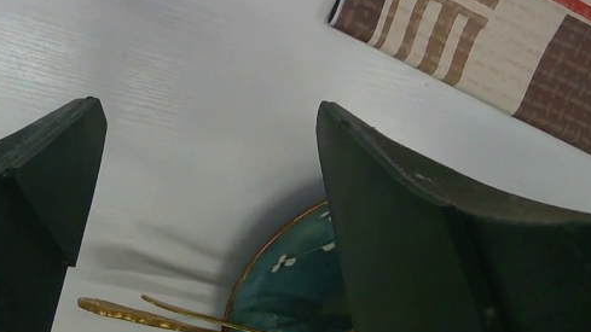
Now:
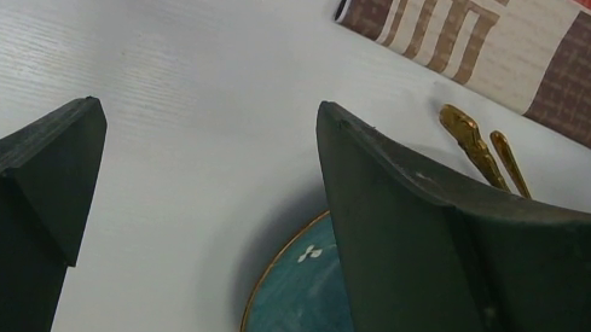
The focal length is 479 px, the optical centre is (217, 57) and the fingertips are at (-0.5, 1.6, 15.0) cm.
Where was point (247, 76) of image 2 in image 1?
[243, 77]
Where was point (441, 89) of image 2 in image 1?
[432, 91]
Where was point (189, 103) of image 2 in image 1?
[186, 103]
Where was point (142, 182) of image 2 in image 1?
[139, 180]
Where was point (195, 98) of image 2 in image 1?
[192, 98]
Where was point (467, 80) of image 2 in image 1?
[456, 81]
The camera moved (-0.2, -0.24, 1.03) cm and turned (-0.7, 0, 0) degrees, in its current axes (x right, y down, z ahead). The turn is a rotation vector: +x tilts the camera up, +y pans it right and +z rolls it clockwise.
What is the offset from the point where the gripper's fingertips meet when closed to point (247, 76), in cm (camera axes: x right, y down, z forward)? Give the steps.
Same point in image 1: (243, 77)
Lens distortion: small
Without the rotation = (243, 77) rotated by (0.7, 0, 0) degrees = (243, 71)
Shift in y = 71 - 76 = -5 px, too small to triangulate
Estimated depth ≈ 29.4 cm
Right of the camera = (x - centre x) · depth / focal length = (247 - 217) · 29.4 / 479 = 1.8 cm
Down from the camera = (y - centre y) · depth / focal length = (76 - 57) · 29.4 / 479 = 1.2 cm
From the fingertips = (right, down, depth) - fingertips = (1.8, 1.2, 29.4) - (-0.5, 1.6, 15.0) = (2.3, -0.4, 14.4) cm
Between the fingers? no
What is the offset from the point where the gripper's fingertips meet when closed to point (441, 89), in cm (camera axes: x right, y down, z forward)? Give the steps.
Same point in image 1: (432, 91)
Lens distortion: small
Without the rotation = (432, 91) rotated by (0.7, 0, 0) degrees = (432, 85)
Shift in x = 432 - 441 = -9 px, too small to triangulate
Estimated depth ≈ 32.4 cm
Right of the camera ≈ 15.4 cm
Down from the camera ≈ 2.2 cm
From the fingertips = (right, down, depth) - fingertips = (15.4, 2.2, 32.4) - (-0.5, 1.6, 15.0) = (15.9, 0.6, 17.4) cm
Between the fingers? no
